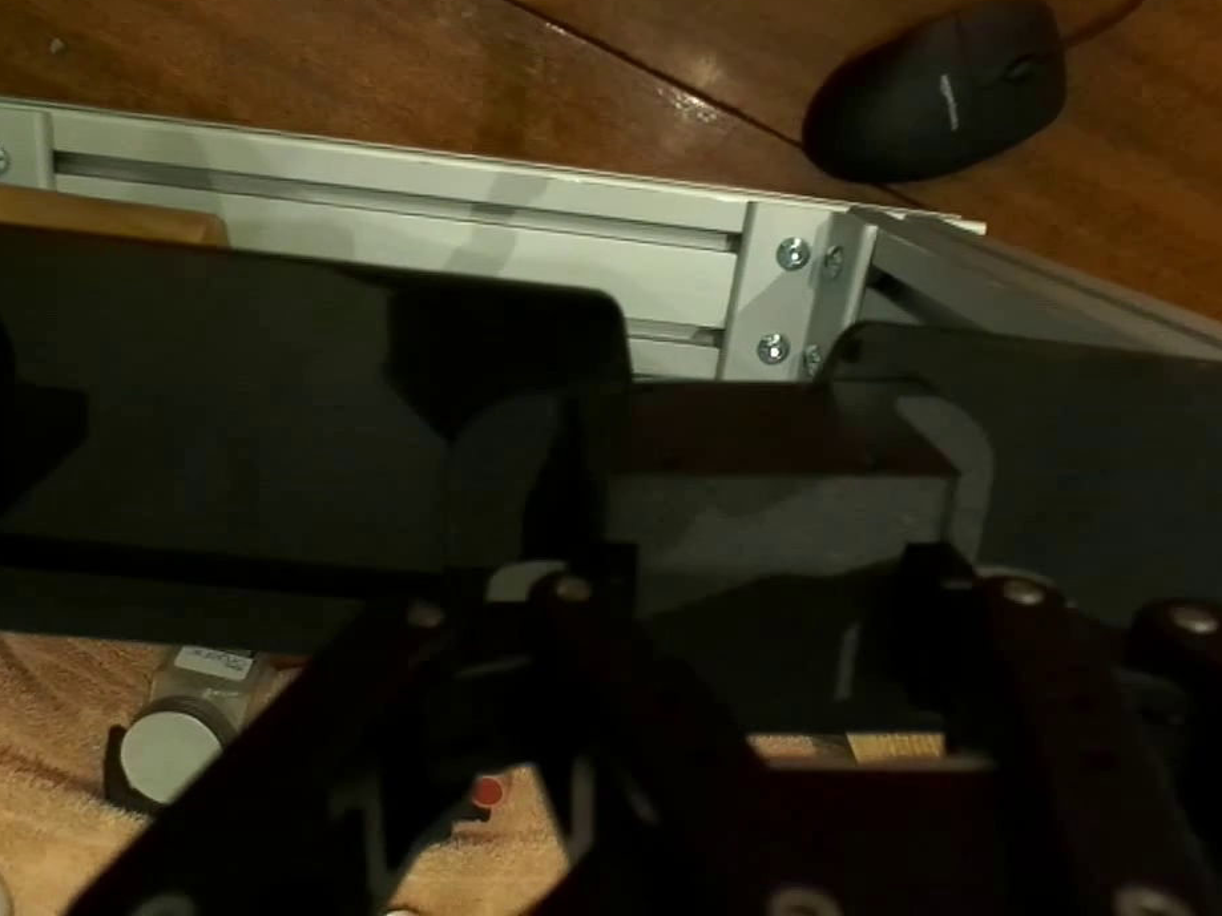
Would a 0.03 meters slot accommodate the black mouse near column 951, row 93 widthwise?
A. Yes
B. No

B.

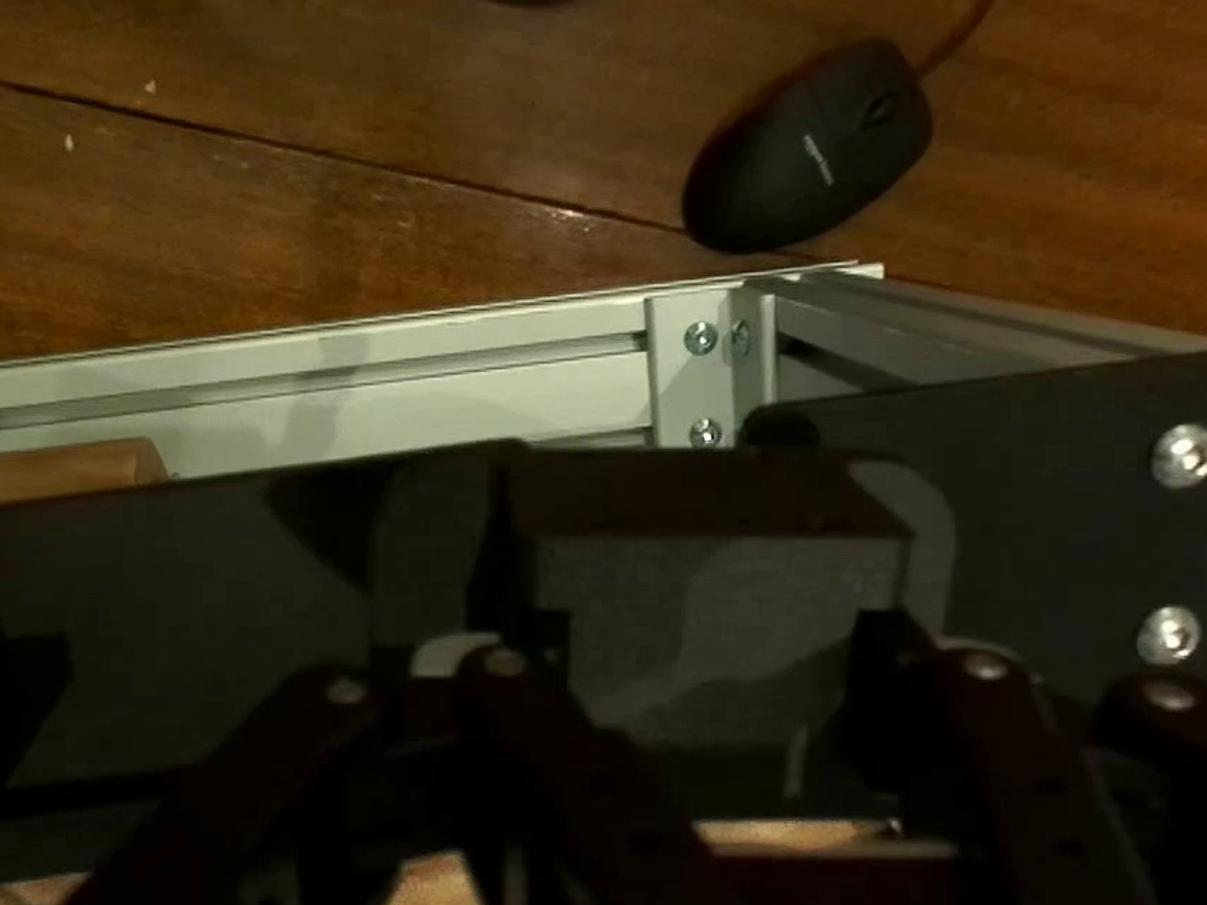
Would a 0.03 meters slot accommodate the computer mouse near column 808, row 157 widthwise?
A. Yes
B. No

B.

